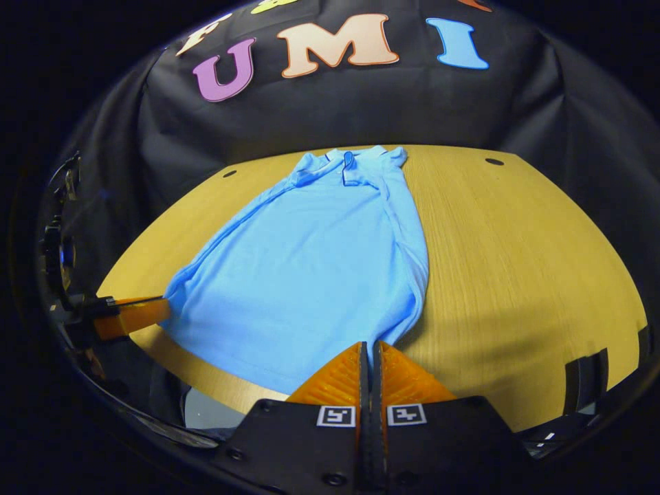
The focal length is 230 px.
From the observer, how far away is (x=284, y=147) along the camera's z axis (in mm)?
688

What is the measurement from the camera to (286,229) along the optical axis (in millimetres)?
324

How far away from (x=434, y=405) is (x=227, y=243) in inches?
13.75

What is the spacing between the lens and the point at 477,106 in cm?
42.5

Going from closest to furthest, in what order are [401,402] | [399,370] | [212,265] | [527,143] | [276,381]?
[401,402], [399,370], [276,381], [212,265], [527,143]

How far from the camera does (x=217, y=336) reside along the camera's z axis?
20.2 centimetres

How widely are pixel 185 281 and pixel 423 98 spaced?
76.0 cm

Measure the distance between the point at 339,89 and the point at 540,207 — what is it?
630 millimetres

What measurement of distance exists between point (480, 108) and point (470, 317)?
28.03 inches

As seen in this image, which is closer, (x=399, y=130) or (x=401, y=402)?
(x=401, y=402)

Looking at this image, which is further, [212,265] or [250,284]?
[212,265]

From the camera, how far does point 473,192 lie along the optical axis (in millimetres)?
322

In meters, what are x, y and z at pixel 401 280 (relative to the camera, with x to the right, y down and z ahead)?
(0.071, 0.038, 0.211)

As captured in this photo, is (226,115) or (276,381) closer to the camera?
(276,381)

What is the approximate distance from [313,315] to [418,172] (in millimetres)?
392

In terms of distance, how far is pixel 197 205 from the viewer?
1.734ft

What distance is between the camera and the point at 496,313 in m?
0.155

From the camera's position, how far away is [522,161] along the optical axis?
16.84 inches

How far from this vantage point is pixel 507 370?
0.359ft

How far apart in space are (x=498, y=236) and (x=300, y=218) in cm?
29.2

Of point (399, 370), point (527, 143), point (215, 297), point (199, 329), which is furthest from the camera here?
point (527, 143)

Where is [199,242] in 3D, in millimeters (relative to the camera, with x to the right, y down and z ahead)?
(-253, -13, 367)

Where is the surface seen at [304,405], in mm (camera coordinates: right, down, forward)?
(-14, 72, 67)
